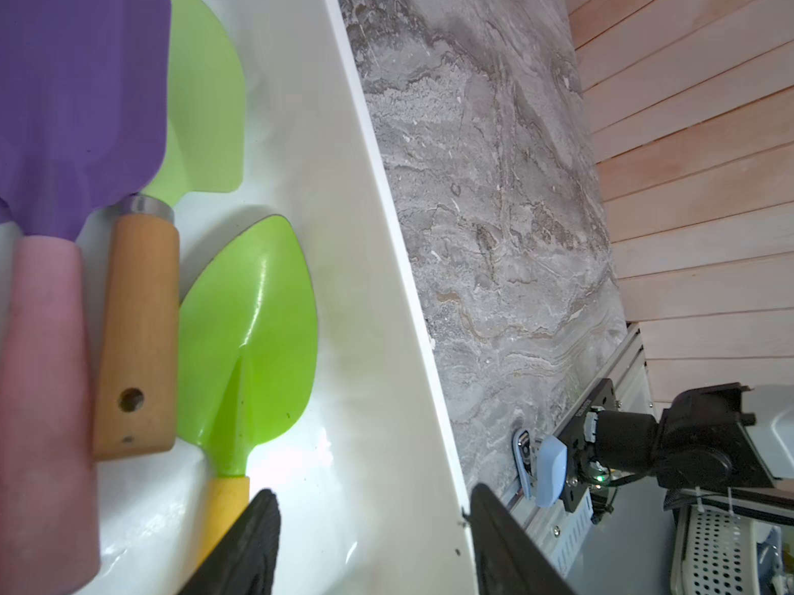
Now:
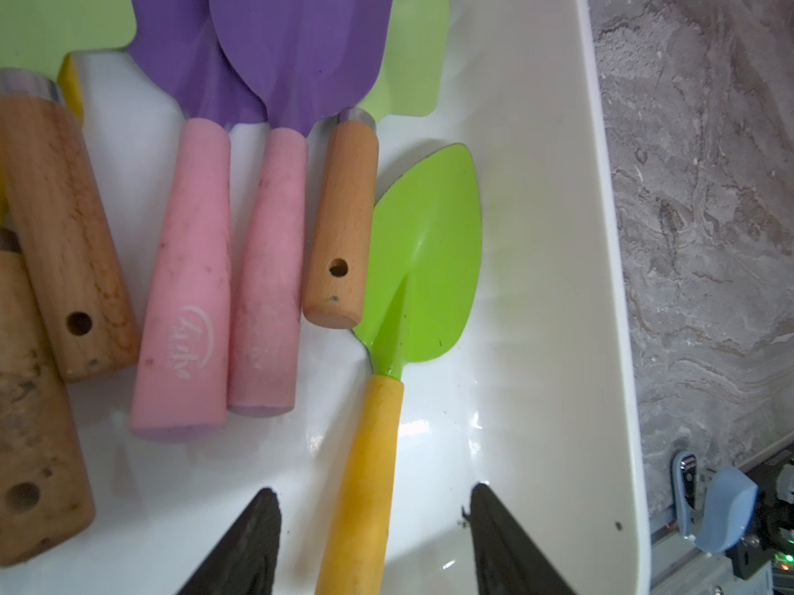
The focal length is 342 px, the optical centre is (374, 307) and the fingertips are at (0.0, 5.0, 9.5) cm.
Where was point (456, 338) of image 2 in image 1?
[303, 406]
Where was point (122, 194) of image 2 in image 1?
out of view
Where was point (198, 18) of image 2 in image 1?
out of view
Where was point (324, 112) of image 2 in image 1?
[98, 204]
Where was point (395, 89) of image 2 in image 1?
[193, 164]
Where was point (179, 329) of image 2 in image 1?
out of view
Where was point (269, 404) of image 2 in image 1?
[53, 593]
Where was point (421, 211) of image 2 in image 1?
[246, 289]
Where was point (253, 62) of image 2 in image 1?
out of view
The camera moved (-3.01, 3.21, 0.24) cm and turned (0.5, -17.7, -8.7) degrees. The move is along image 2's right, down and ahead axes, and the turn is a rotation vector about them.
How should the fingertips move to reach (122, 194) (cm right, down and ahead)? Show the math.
Same point in image 1: out of view, so can't triangulate
Depth: about 12.5 cm
Right of the camera: about -9.2 cm
Down from the camera: about -3.9 cm
Offset = (right, down, depth) - fingertips = (-9.2, -3.9, 12.5) - (0.0, 5.0, 9.5) = (-9.2, -8.9, 3.0) cm
Is that point where the fingertips would close? no
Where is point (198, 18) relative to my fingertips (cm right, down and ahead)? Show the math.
Same point in image 1: out of view, so can't triangulate
Depth: about 12.8 cm
Right of the camera: about -6.6 cm
Down from the camera: about -10.2 cm
Offset = (right, down, depth) - fingertips = (-6.6, -10.2, 12.8) - (0.0, 5.0, 9.5) = (-6.6, -15.2, 3.3) cm
Is that point where the fingertips would close? no
